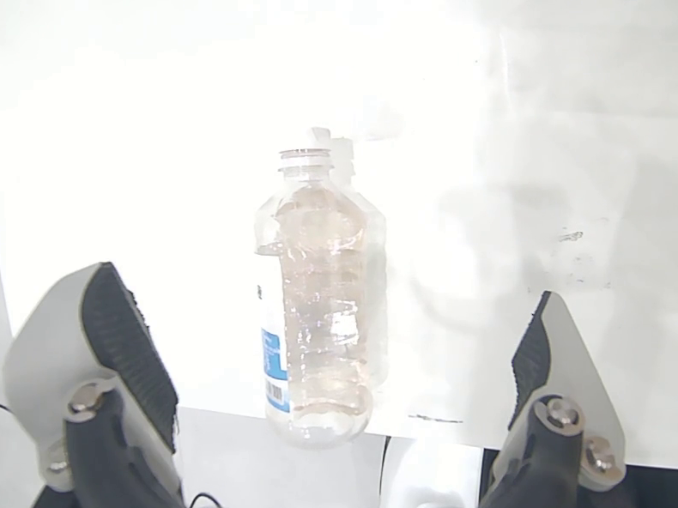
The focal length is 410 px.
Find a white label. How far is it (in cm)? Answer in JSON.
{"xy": [270, 286], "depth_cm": 22.2}
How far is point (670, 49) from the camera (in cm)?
20.5
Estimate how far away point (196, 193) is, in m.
0.281
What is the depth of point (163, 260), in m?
0.298
